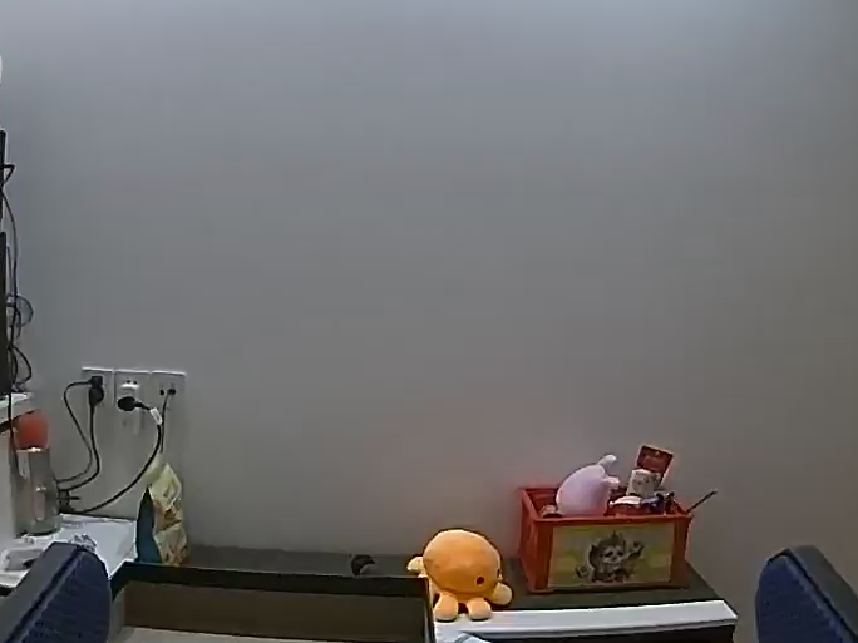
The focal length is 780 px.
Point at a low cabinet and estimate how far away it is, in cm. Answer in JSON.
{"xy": [644, 623], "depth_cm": 131.8}
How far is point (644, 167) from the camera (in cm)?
161.0
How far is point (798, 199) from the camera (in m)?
1.63
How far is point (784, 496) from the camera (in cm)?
169.1
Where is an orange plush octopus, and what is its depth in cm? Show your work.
Location: (460, 567)
Endpoints: (440, 530), (482, 620)
Size in the image = √((482 - 440)² + (620 - 530)²) = 99 px
Physical size ≈ 18.5 cm
Distance = focal length × physical size / size in the image = 780 × 18.5 / 99 = 145.8 cm
